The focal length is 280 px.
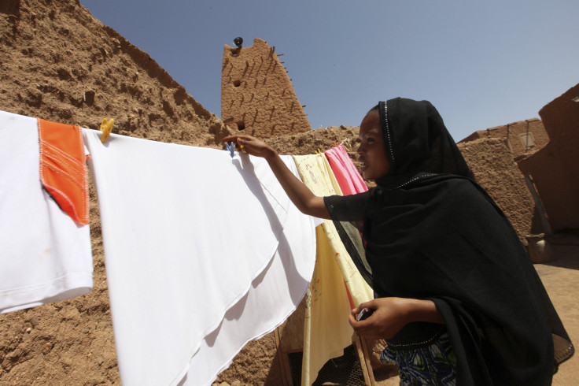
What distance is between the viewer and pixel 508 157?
4645 mm

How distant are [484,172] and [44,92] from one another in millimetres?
5472

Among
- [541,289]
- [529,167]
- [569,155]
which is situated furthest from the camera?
[529,167]

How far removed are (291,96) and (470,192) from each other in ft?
21.5

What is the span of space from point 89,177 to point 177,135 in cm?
75

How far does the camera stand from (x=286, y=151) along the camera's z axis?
2979 mm

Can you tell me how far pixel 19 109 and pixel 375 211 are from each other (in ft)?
5.29

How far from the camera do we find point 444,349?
751 mm

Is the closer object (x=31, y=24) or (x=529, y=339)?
(x=529, y=339)

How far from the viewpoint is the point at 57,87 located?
1.45 metres

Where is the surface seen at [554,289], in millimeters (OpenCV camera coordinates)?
(3295, 1199, 3502)

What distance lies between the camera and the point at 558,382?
2150mm

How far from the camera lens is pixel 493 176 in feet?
15.1

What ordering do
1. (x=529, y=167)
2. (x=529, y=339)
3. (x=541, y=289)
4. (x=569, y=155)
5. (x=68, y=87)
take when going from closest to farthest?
(x=529, y=339) → (x=541, y=289) → (x=68, y=87) → (x=569, y=155) → (x=529, y=167)

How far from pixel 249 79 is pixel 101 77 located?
607cm

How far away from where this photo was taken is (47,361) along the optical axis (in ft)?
3.74

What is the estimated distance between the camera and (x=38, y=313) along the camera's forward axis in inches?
45.8

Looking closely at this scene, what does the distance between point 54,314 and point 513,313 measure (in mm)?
1643

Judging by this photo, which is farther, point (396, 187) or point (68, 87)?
point (68, 87)

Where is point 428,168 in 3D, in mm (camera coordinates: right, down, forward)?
(441, -76, 894)

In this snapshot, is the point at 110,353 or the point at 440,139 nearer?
the point at 440,139

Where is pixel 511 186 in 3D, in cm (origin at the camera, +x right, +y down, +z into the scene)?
(361, -11, 457)

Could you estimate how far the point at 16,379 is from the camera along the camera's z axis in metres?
1.05
